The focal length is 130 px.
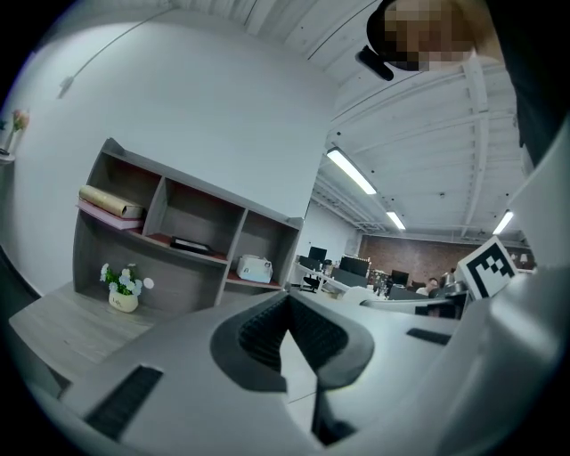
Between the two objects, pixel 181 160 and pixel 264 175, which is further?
pixel 264 175

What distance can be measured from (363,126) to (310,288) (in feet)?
12.484

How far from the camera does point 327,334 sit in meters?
0.065

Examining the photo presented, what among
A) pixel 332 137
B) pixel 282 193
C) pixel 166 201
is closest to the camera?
pixel 166 201

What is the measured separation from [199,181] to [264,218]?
312 mm

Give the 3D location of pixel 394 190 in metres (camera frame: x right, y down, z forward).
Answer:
(2.342, -0.804, 2.347)

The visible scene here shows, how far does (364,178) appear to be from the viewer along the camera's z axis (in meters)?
1.794

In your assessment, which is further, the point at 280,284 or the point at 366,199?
the point at 366,199

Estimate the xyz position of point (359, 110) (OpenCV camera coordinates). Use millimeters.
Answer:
(879, -1391, 1171)

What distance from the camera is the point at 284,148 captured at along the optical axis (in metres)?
0.667

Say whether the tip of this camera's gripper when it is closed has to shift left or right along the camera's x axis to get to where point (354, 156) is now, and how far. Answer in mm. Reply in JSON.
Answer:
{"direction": "right", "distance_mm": 1169}

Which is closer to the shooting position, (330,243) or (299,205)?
(299,205)

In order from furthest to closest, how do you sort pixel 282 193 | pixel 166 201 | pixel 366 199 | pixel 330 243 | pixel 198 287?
1. pixel 330 243
2. pixel 366 199
3. pixel 282 193
4. pixel 198 287
5. pixel 166 201

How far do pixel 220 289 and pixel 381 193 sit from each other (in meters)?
3.489

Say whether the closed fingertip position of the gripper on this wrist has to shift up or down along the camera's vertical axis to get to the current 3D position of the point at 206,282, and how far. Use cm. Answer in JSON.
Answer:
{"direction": "down", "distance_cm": 19.0}

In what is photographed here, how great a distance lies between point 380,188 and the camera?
2515mm

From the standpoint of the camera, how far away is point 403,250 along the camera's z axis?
3746 mm

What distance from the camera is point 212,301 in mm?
528

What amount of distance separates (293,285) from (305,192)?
3.539 m

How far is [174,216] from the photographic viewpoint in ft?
1.467

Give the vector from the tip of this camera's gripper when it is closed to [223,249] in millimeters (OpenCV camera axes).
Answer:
(-280, 44, 442)

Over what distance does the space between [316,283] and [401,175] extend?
3.062 metres

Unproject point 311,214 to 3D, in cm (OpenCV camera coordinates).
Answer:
(78.8, -41.0, 401.9)

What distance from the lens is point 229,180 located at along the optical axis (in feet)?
1.767

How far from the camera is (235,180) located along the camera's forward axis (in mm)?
552

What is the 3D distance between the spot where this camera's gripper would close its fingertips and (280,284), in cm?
51.6

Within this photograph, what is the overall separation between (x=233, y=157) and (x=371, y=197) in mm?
2995
